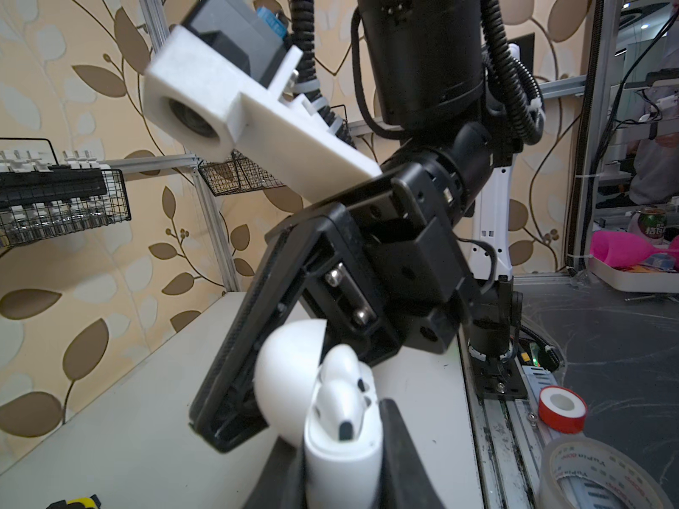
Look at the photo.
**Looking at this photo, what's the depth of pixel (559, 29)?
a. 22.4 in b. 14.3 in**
a

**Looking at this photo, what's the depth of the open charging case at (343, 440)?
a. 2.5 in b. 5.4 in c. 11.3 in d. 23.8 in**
a

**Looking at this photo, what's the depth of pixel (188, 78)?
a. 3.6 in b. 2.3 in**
a

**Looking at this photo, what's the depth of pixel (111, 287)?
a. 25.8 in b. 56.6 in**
a

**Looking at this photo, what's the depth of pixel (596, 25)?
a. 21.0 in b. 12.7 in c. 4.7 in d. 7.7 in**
a

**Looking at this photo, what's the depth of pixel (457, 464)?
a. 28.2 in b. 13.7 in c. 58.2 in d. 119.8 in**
b

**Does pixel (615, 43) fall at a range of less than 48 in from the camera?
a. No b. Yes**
b

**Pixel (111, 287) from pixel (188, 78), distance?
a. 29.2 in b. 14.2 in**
a

